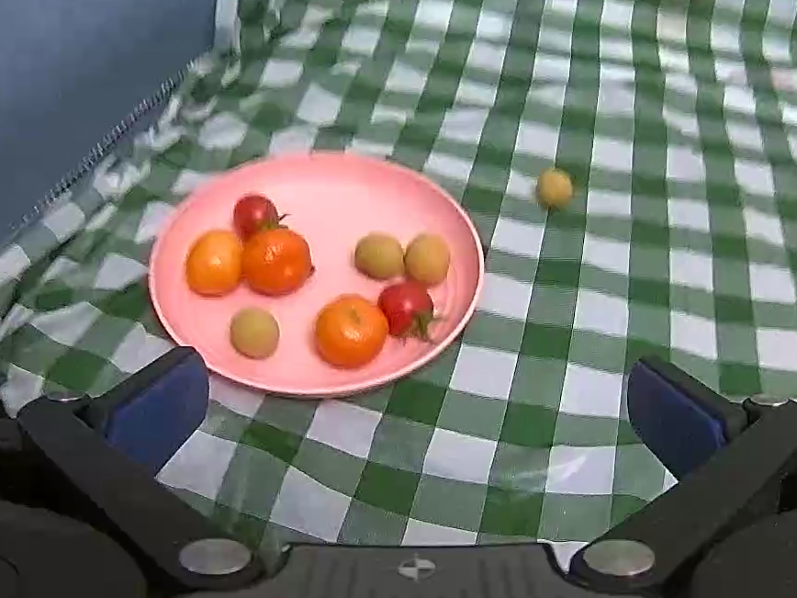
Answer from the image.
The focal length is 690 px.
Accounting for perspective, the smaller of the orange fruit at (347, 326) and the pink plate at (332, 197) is the orange fruit.
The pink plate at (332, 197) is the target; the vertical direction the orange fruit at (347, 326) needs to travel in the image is up.
